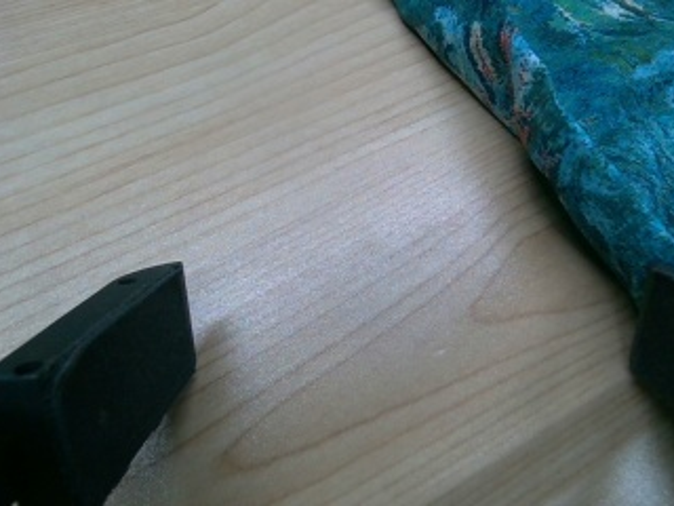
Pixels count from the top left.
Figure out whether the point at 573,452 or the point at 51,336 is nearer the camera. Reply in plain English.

the point at 51,336

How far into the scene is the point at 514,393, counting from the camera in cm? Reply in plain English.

Its depth is about 9.2 cm.

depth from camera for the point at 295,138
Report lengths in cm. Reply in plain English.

About 12.5 cm.

